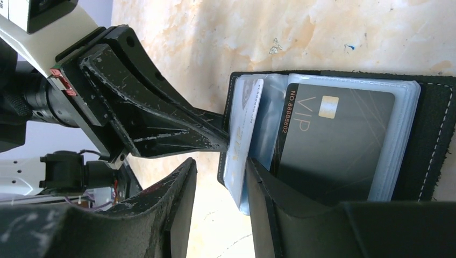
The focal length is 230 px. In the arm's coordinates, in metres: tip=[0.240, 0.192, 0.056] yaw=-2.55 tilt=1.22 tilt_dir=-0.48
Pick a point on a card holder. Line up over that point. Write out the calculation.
Card holder: at (434, 120)
Where the gripper would land: (270, 161)
Offset right in the picture ≈ 0.100 m
Offset up in the picture ≈ 0.020 m
Picture right, in the arm's axes = (cos(yaw), sin(yaw)) = (cos(-2.55), sin(-2.55)) = (-0.830, -0.558)
Picture up, in the arm's axes = (-sin(yaw), cos(yaw)) = (0.558, -0.830)
Move = offset right · picture right + offset up · picture up = 0.100 · (-0.830, -0.558) + 0.020 · (0.558, -0.830) = (-0.072, -0.072) m
New position = tip + move = (0.240, 0.192) + (-0.072, -0.072) = (0.168, 0.120) m
Distance to move = √((-0.072)² + (-0.072)²) = 0.102 m
Lined up before the move (within 0.02 m)? 0.102 ≥ 0.02, so no
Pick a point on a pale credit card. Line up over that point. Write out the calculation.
Pale credit card: at (247, 91)
Where the gripper would land: (270, 161)
Offset right in the picture ≈ 0.000 m
Offset up in the picture ≈ 0.050 m
Picture right, in the arm's axes = (cos(yaw), sin(yaw)) = (cos(-2.55), sin(-2.55)) = (-0.830, -0.558)
Picture up, in the arm's axes = (-sin(yaw), cos(yaw)) = (0.558, -0.830)
Move = offset right · picture right + offset up · picture up = 0.000 · (-0.830, -0.558) + 0.050 · (0.558, -0.830) = (0.028, -0.042) m
New position = tip + move = (0.240, 0.192) + (0.028, -0.042) = (0.268, 0.150) m
Distance to move = √(0.028² + (-0.042)²) = 0.050 m
Lined up before the move (within 0.02 m)? 0.050 ≥ 0.02, so no
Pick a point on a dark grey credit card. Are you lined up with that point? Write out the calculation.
Dark grey credit card: at (334, 121)
Where the gripper would land: (270, 161)
Offset right in the picture ≈ 0.063 m
Offset up in the picture ≈ 0.023 m
Picture right, in the arm's axes = (cos(yaw), sin(yaw)) = (cos(-2.55), sin(-2.55)) = (-0.830, -0.558)
Picture up, in the arm's axes = (-sin(yaw), cos(yaw)) = (0.558, -0.830)
Move = offset right · picture right + offset up · picture up = 0.063 · (-0.830, -0.558) + 0.023 · (0.558, -0.830) = (-0.039, -0.054) m
New position = tip + move = (0.240, 0.192) + (-0.039, -0.054) = (0.201, 0.138) m
Distance to move = √((-0.039)² + (-0.054)²) = 0.067 m
Lined up (within 0.02 m)? 0.067 ≥ 0.02, so no
